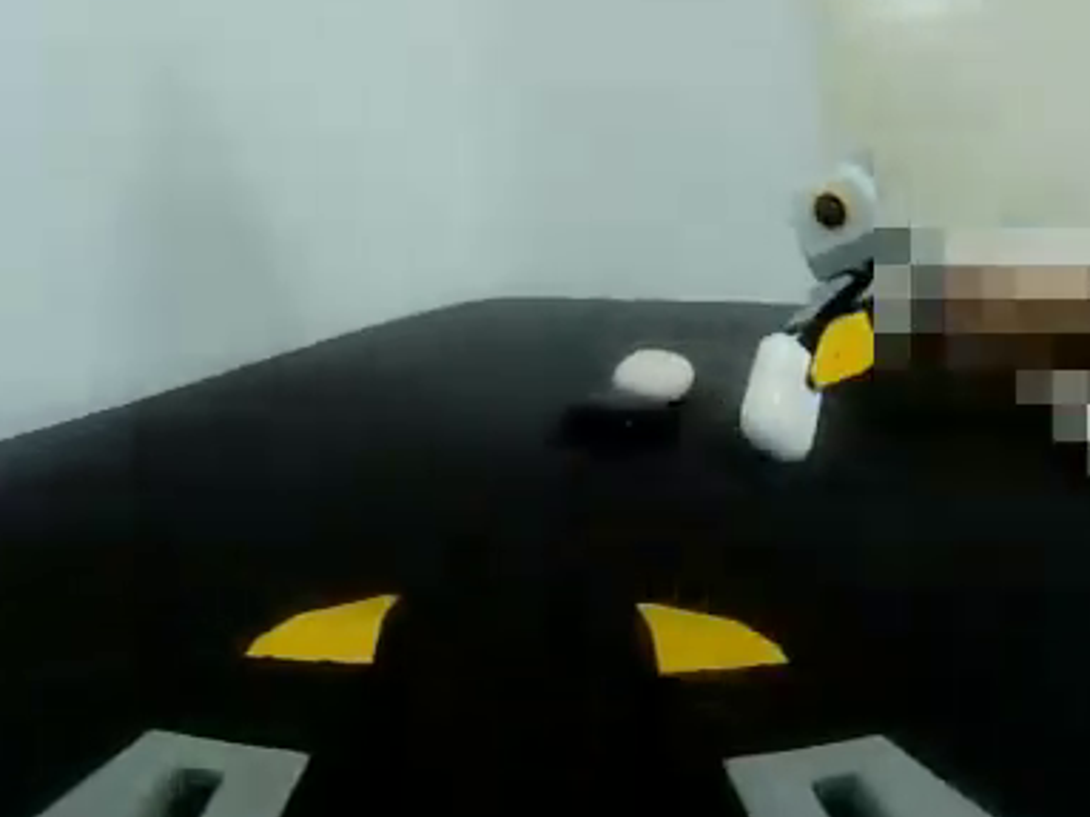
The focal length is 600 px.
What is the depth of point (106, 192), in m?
0.399
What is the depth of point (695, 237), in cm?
80.7
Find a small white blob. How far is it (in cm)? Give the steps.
Location: (658, 377)
Edges: (620, 362), (690, 386)
Apparent span = sqrt((690 - 620)^2 + (386 - 362)^2) = 74 px
Actual span ≈ 4.8 cm
Distance from the camera = focal length * actual span / apparent span = 600 * 4.8 / 74 = 38.9 cm
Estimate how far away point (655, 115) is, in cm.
79.3
